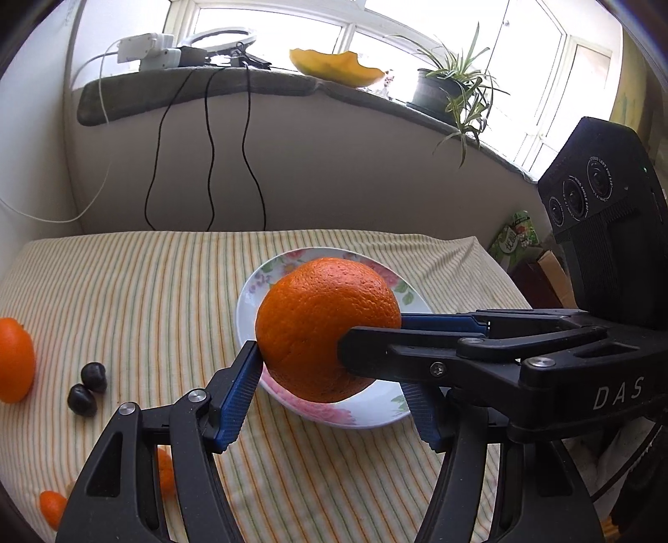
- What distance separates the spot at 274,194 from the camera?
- roughly 18 inches
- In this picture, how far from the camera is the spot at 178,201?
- roughly 15 inches
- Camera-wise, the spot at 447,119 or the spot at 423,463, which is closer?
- the spot at 423,463
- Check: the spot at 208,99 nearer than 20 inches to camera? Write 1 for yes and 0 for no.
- 1
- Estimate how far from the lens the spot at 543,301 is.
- roughly 24 inches
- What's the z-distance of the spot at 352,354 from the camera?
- roughly 4 inches
